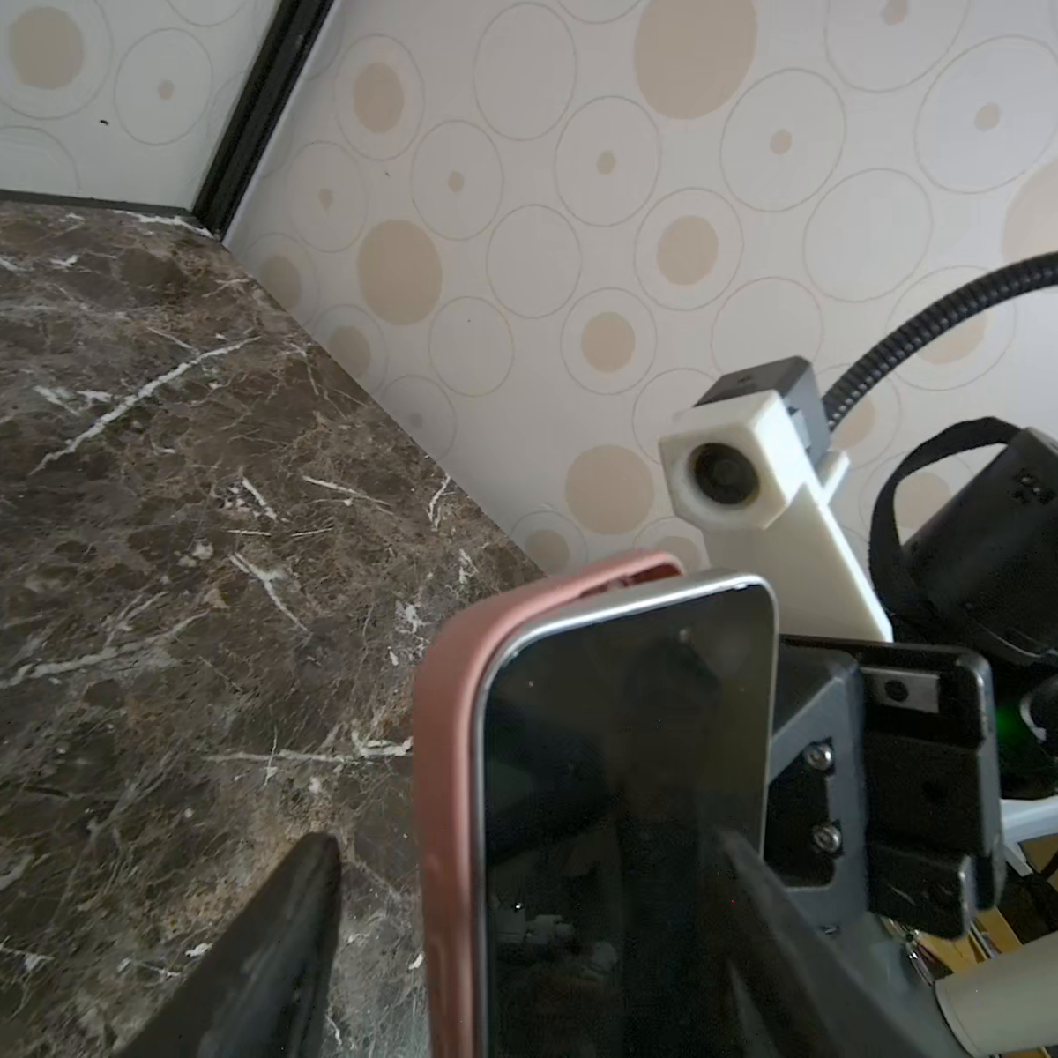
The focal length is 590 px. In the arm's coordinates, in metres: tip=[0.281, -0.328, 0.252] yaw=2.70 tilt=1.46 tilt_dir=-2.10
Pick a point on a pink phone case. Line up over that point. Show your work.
Pink phone case: pixel (481, 629)
Where the gripper would land: (512, 873)
Error right in the image ≈ -0.025 m
Error up in the image ≈ 0.015 m
Image right, in the arm's axes = (cos(yaw), sin(yaw)) = (cos(2.70), sin(2.70)) = (-0.904, 0.427)
Image up, in the arm's axes = (-sin(yaw), cos(yaw)) = (-0.427, -0.904)
Move = error right × image right + error up × image up = -0.025 × (-0.904, 0.427) + 0.015 × (-0.427, -0.904) = (0.016, -0.024) m
Target = tip + move = (0.281, -0.328) + (0.016, -0.024) = (0.297, -0.352) m
Length of the move = √(0.016² + (-0.024)²) = 0.029 m
Lined up already (within 0.02 m)? 0.029 ≥ 0.02, so no
